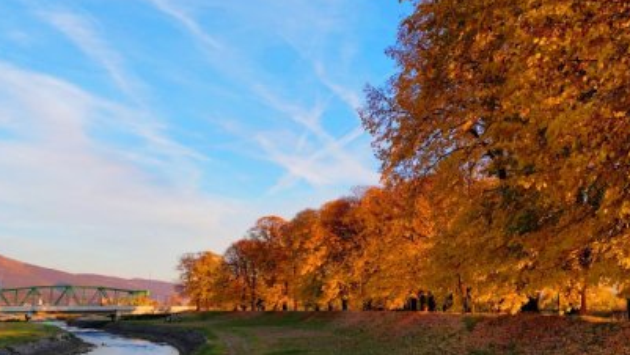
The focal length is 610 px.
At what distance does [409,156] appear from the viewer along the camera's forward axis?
63.7ft

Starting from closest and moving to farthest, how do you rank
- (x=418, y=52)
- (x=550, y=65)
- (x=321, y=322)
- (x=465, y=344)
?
(x=550, y=65) < (x=418, y=52) < (x=465, y=344) < (x=321, y=322)

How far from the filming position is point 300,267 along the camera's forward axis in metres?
79.9

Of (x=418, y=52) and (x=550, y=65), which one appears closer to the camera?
(x=550, y=65)

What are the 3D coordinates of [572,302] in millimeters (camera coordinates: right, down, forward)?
(12560, 6086, 29437)

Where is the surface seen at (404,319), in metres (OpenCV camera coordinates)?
(6.54, 10.36, 44.26)

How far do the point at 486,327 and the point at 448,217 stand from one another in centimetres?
669

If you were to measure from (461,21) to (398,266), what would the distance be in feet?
120

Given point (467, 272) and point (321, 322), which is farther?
point (321, 322)

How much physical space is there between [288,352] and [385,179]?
23617 millimetres

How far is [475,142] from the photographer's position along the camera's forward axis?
18.7m

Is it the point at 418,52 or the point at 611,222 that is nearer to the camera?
the point at 611,222

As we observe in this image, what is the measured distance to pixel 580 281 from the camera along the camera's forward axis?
64.2ft

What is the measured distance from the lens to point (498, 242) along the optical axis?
18385 mm

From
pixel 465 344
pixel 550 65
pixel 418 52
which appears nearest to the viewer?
pixel 550 65

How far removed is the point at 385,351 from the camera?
30141mm

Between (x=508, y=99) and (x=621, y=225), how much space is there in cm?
310

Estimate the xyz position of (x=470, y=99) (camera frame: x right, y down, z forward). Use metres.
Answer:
(4.32, -2.15, 16.78)

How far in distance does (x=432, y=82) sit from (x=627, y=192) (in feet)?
26.0

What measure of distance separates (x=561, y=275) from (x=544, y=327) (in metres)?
4.40

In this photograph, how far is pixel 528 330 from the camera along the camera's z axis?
22.0m

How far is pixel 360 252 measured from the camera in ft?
221

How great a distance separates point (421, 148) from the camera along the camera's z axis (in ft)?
64.2
